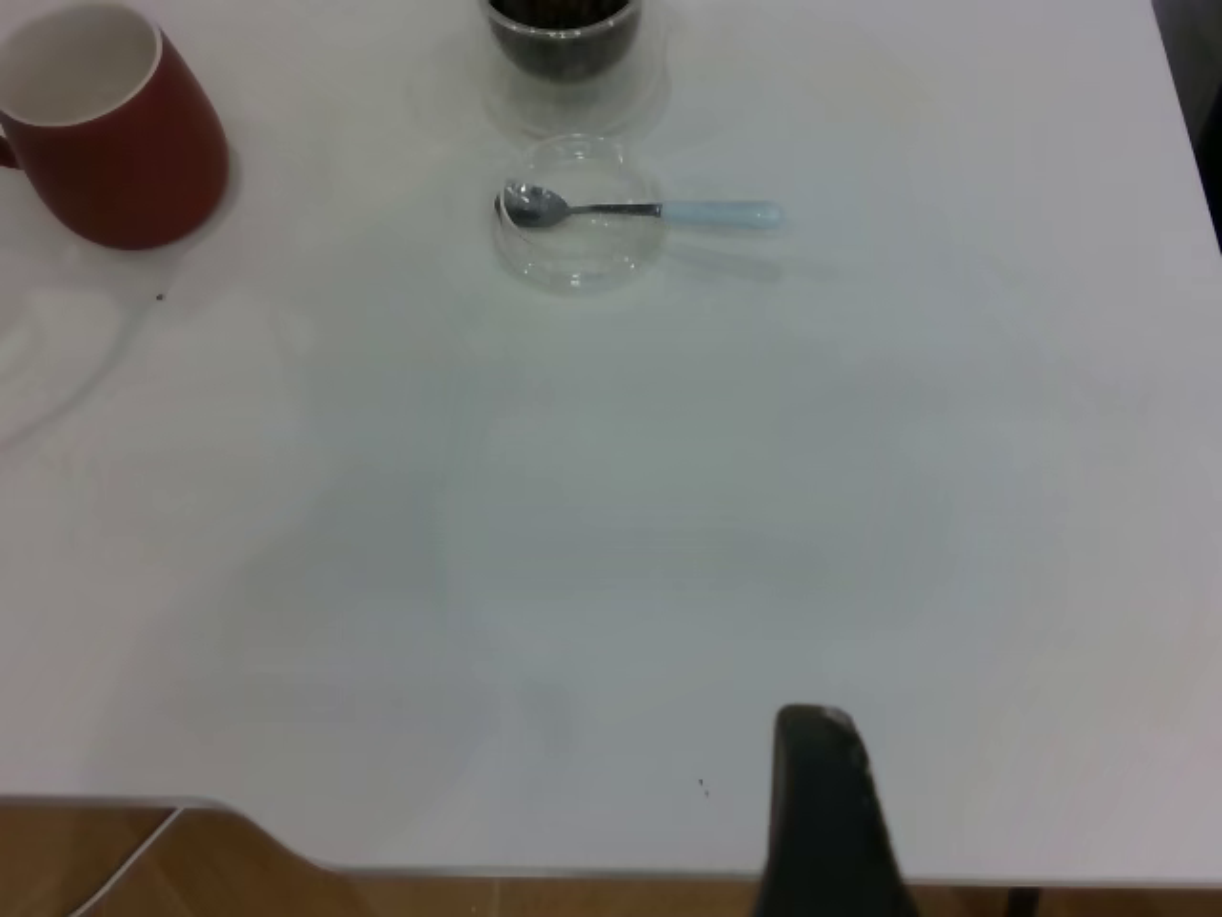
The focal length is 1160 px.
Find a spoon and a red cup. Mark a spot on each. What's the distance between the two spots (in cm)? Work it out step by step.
Spoon: at (537, 209), depth ≈ 58.0 cm
Red cup: at (111, 128), depth ≈ 51.0 cm
Offset across the image ≈ 18.2 cm
Depth offset = 58.0 − 51.0 = 7.0 cm
Straight-line distance = √(offset across the image² + depth offset²) = √(18.2² + 7.0²) = 19.5 cm
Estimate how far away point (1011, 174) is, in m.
0.581
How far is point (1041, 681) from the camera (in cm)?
46.5
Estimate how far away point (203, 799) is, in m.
0.461
